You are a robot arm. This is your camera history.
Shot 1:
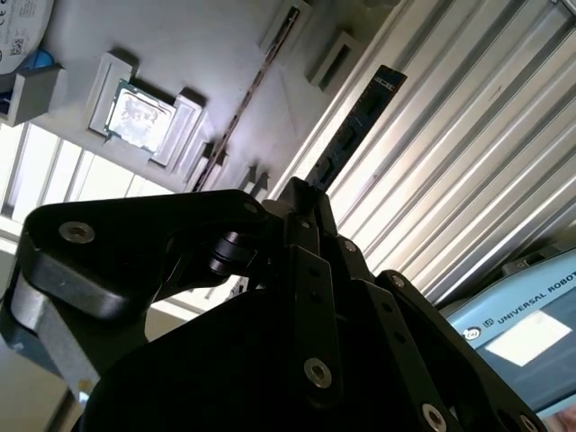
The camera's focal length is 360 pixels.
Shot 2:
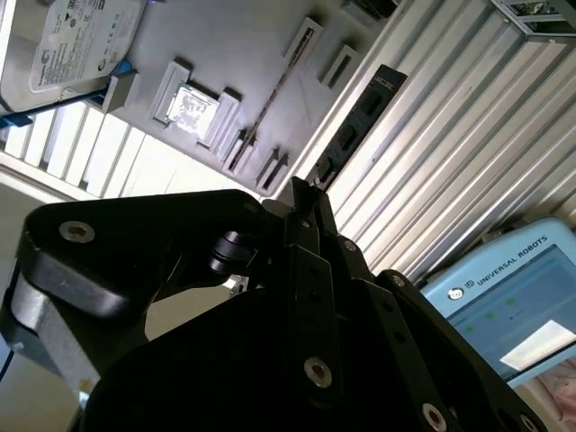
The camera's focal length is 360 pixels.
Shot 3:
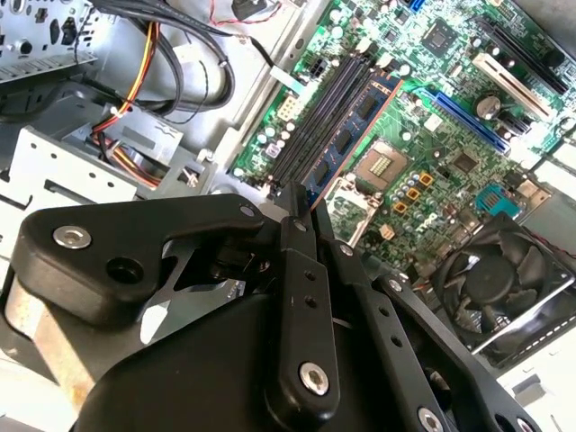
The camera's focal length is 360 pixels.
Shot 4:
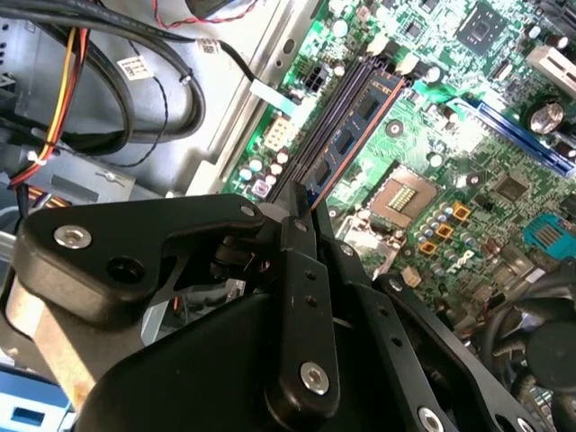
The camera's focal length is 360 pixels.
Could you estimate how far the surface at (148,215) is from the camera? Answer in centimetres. 8.4
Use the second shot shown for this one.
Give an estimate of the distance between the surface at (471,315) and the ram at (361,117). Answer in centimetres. 35.1
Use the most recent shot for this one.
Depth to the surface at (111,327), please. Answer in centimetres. 6.6
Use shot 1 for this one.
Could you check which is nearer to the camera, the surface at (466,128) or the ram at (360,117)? ram at (360,117)
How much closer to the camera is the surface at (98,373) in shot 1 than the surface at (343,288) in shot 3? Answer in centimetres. 4.2
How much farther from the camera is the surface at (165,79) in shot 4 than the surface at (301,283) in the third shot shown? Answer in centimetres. 14.4
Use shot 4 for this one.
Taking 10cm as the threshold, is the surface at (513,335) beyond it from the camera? Yes.
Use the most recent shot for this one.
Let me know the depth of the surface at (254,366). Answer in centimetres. 6.7
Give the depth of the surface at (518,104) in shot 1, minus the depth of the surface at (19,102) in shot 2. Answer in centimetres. 6.0
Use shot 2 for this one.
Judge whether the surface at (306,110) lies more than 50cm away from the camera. No.
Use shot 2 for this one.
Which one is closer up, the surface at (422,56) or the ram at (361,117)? ram at (361,117)
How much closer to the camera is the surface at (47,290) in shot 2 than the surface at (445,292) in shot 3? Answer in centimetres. 25.5
